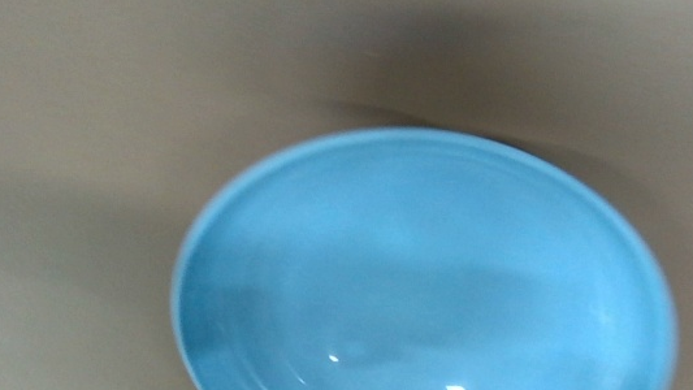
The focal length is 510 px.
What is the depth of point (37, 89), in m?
0.182
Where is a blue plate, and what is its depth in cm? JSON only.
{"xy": [424, 278], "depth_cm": 20.4}
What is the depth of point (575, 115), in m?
0.168
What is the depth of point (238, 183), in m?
0.173
